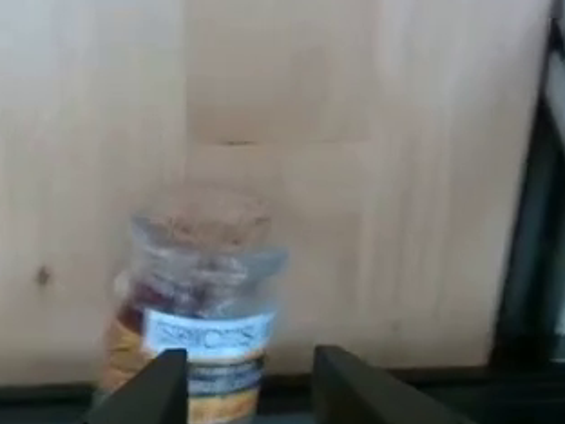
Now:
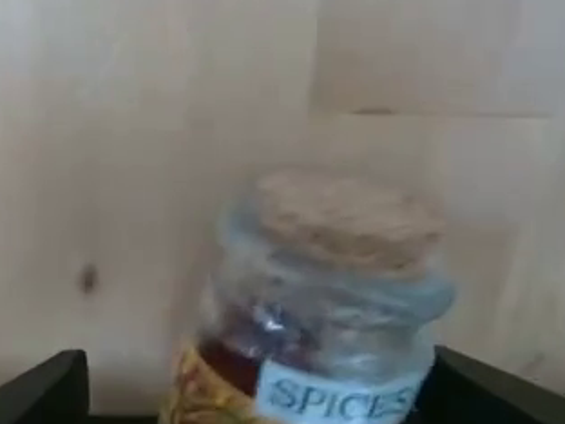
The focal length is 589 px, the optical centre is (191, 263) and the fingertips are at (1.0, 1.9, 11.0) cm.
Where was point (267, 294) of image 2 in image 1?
[155, 269]
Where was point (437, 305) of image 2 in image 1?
[272, 264]
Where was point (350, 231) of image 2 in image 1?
[201, 219]
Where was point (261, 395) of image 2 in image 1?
[151, 335]
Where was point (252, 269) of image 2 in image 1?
[145, 253]
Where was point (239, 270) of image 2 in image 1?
[140, 257]
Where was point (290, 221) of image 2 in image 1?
[163, 217]
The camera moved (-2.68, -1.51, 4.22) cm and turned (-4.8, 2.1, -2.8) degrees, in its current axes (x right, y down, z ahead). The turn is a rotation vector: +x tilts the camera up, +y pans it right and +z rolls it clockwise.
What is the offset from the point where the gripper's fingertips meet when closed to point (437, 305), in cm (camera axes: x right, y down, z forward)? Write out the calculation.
In image 1: (272, 264)
Lens distortion: small
With the camera's turn undone = (272, 264) rotated by (4.8, -2.1, 2.8) degrees = (251, 218)
Disparity in x = 251 - 437 = -186 px
Pixels from centre = 251 - 191 = 60 px
Depth = (focal length * move right - pixels from centre * move ahead) / disparity = (589 * (-2.68) - 60 * 4.22) / (-186) = (-1578.52 - 253.2) / (-186) = -1831.72 / (-186) = 9.8 cm
Right of the camera = (x - centre x) * depth / focal length = (437 - 191) * 9.8 / 589 = 4.1 cm
Down from the camera = (y - centre y) * depth / focal length = (305 - 263) * 9.8 / 589 = 0.7 cm
Offset = (right, down, depth) - fingertips = (4.1, 0.7, 9.8) - (1.0, 1.9, 11.0) = (3.1, -1.2, -1.2) cm
Is that point where the fingertips would close? maybe
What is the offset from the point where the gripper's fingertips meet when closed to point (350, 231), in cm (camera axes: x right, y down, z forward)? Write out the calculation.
In image 1: (201, 219)
Lens distortion: small
With the camera's turn undone = (201, 219) rotated by (4.8, -2.1, 2.8) degrees = (183, 169)
Disparity in x = 183 - 350 = -167 px
Pixels from centre = 183 - 191 = -8 px
Depth = (focal length * move right - pixels from centre * move ahead) / disparity = (589 * (-2.68) - (-8) * 4.22) / (-167) = (-1578.52 - (-33.76)) / (-167) = -1544.76 / (-167) = 9.3 cm
Right of the camera = (x - centre x) * depth / focal length = (350 - 191) * 9.3 / 589 = 2.5 cm
Down from the camera = (y - centre y) * depth / focal length = (231 - 263) * 9.3 / 589 = -0.5 cm
Offset = (right, down, depth) - fingertips = (2.5, -0.5, 9.3) - (1.0, 1.9, 11.0) = (1.5, -2.4, -1.7) cm
Is that point where the fingertips would close? no
